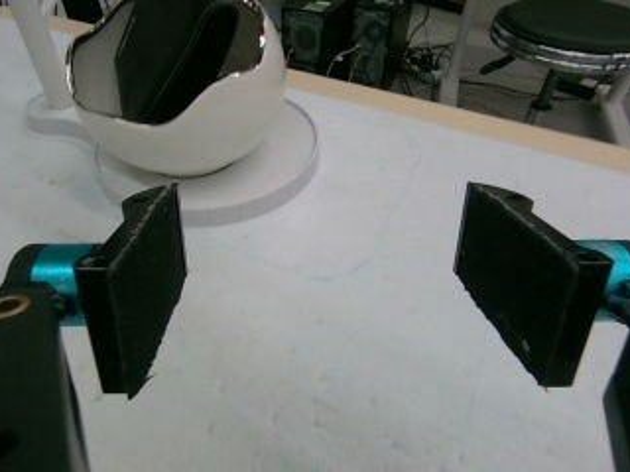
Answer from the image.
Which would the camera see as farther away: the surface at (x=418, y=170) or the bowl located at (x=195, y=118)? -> It would be the surface at (x=418, y=170).
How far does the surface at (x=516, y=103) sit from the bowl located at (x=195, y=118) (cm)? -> 184.0cm
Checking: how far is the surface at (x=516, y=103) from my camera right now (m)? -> It's 1.774m away.
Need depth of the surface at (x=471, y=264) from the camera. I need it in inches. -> Its depth is about 4.3in.
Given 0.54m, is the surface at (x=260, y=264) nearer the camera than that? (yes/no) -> yes
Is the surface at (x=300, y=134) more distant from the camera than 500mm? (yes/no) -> no
